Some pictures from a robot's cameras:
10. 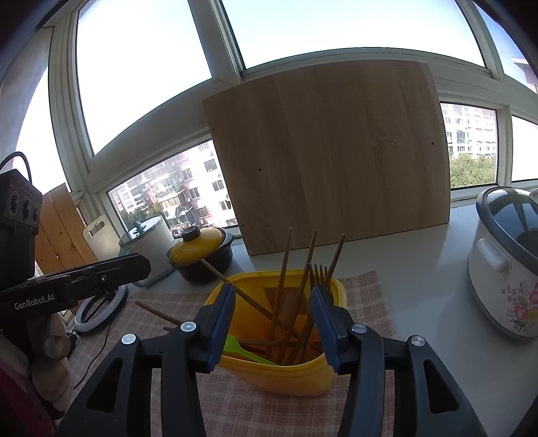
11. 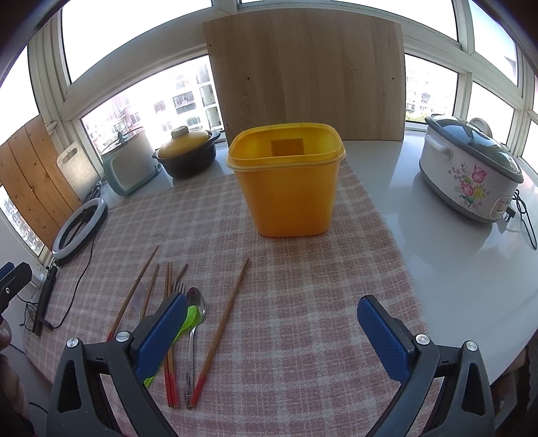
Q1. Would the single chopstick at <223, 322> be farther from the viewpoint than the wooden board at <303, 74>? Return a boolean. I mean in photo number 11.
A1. False

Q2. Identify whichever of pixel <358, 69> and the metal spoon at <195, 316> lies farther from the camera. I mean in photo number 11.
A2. Pixel <358, 69>.

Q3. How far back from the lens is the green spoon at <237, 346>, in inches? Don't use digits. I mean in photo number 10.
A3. Seven inches.

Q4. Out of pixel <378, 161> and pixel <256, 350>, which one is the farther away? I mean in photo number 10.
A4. Pixel <378, 161>.

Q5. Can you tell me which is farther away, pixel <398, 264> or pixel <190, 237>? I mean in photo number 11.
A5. Pixel <190, 237>.

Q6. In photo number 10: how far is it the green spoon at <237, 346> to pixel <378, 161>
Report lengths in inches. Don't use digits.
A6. Seventeen inches.

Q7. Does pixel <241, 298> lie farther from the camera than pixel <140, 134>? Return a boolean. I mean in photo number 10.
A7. False

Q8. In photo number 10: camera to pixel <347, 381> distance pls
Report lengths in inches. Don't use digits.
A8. Eight inches.

